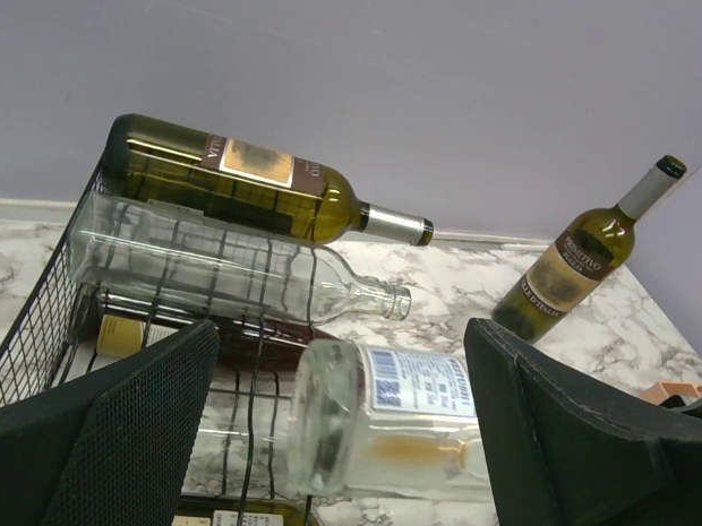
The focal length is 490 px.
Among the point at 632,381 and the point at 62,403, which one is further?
the point at 632,381

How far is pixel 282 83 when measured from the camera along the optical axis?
0.510 metres

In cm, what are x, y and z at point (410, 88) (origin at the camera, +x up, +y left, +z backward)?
(19.9, -6.8, -55.9)

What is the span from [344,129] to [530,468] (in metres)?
0.520

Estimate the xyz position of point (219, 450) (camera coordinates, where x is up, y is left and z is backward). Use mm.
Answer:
(-162, 113, -421)

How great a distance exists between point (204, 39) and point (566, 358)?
1.972 feet

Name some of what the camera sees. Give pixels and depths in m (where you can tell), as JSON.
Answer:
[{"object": "empty clear bottle", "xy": [219, 268]}, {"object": "black wire rack", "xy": [26, 330]}, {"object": "dark green bottle", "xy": [230, 178], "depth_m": 0.404}]

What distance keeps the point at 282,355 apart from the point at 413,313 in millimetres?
232

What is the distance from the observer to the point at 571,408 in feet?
0.266

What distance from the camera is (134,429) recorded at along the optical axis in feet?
0.305

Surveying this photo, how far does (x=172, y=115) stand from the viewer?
505 mm

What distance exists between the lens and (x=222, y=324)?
425mm

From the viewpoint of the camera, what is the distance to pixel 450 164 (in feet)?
2.196

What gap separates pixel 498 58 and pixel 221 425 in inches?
19.34

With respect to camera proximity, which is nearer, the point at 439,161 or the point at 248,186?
the point at 248,186

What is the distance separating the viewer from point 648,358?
29.79 inches

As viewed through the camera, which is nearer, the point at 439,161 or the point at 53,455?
the point at 53,455

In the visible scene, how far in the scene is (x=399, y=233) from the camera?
47.0cm
